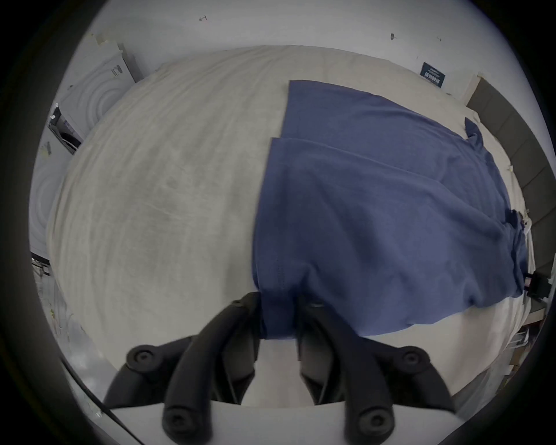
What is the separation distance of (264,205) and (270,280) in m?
0.060

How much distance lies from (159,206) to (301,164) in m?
0.148

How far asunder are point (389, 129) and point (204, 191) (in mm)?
246

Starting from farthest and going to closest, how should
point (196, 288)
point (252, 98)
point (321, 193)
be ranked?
point (252, 98)
point (321, 193)
point (196, 288)

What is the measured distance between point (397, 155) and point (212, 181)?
0.209 meters

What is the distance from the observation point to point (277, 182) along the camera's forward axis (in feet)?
0.465

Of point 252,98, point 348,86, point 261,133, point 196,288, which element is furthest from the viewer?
point 348,86

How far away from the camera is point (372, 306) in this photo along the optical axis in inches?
4.18

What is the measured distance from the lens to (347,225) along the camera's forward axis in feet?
0.420

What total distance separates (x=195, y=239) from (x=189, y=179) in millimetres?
66

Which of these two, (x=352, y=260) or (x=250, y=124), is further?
(x=250, y=124)

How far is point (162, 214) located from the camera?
0.136 m

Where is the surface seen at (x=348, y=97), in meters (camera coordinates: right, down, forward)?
(0.110, -0.199, 0.195)

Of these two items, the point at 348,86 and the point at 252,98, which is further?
the point at 348,86

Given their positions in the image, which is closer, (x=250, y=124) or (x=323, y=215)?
(x=323, y=215)

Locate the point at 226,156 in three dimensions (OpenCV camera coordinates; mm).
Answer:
(-54, -69, 155)

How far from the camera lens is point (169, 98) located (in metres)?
0.240

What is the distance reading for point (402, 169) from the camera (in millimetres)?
145

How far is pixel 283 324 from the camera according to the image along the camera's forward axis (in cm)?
10.5

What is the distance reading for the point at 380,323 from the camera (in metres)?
0.101

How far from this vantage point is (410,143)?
16.1cm

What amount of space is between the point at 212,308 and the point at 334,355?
0.306 ft

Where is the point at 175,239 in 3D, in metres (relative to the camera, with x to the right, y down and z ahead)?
(-0.091, 0.014, 0.126)
